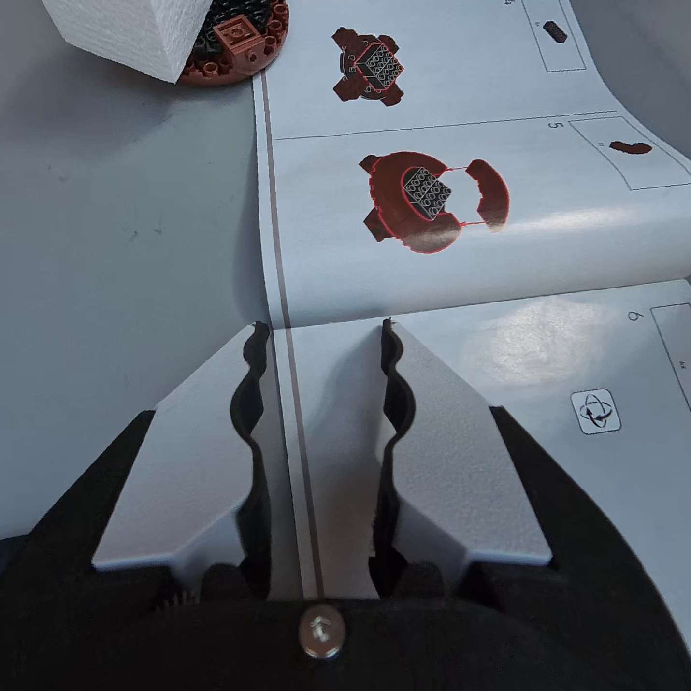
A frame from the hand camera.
Do you think the open instruction booklet at (467, 97) or the surface at (362, 318) is closer to the camera?
[1] the surface at (362, 318)
[2] the open instruction booklet at (467, 97)
-> 1
What's the distance to the surface at (554, 444) from the camera position?
[1] 14.7 centimeters
[2] 23.9 centimeters
-> 1
I need to know which is nearer the camera, the surface at (487, 52) or the surface at (300, 424).
[1] the surface at (300, 424)
[2] the surface at (487, 52)
-> 1
Of the surface at (292, 558) and the surface at (177, 544), is the latter farther from the camera?
[1] Yes
[2] No
-> 2
Checking: how far is the surface at (379, 14) from my camera right now?
[1] 21.7 centimeters
[2] 5.3 centimeters
[3] 2.7 centimeters
[4] 10.8 centimeters
-> 1
Measure how far the open instruction booklet at (467, 97) and the surface at (292, 558) are from each other.
[1] 66.4 centimeters
[2] 22.0 centimeters
[3] 12.7 centimeters
[4] 38.2 centimeters
-> 2
What's the straight distance from the surface at (362, 318) over to the surface at (300, 424)?
[1] 4.9 centimeters
[2] 8.0 centimeters
-> 1
